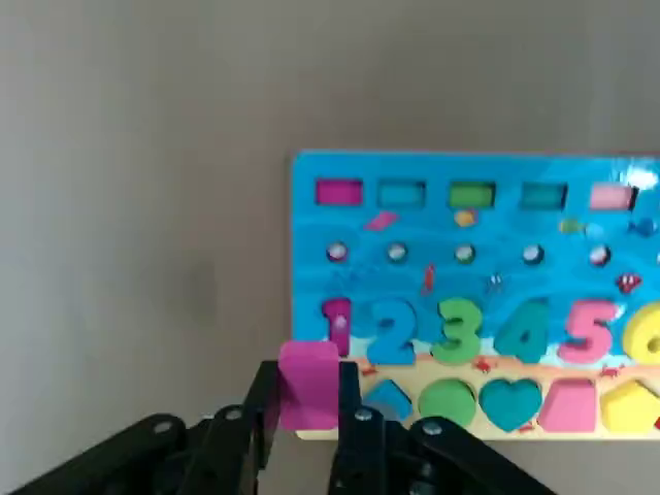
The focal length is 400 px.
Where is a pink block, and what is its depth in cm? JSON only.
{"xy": [307, 365], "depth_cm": 14.8}
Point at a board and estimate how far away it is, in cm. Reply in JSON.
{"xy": [487, 284], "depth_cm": 22.9}
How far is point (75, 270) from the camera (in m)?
0.229
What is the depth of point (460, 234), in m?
0.221
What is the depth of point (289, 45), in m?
0.198
